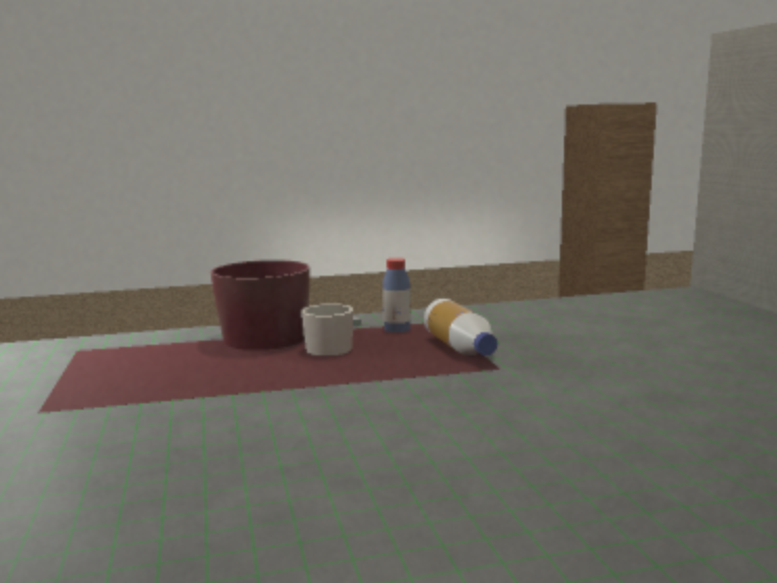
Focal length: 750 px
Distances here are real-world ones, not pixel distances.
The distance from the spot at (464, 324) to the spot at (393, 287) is 0.176 m.
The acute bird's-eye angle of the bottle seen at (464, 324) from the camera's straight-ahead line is 19 degrees.
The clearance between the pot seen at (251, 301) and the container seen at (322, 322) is 0.015 m.
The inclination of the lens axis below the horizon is 13 degrees.
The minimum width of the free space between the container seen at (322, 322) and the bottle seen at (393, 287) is 0.087 m.
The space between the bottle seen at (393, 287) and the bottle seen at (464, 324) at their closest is 0.049 m.
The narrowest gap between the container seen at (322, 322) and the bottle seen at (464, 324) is 0.113 m.
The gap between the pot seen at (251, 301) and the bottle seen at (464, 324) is 0.178 m.
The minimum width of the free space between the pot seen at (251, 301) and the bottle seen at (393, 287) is 0.115 m.
